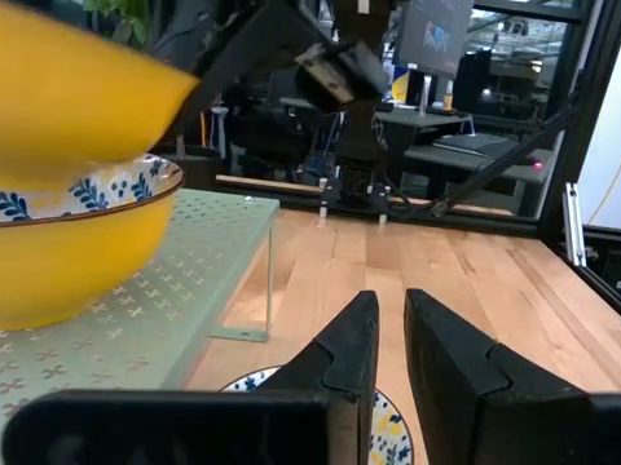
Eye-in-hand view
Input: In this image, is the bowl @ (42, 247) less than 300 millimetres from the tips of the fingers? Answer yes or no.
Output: Yes.
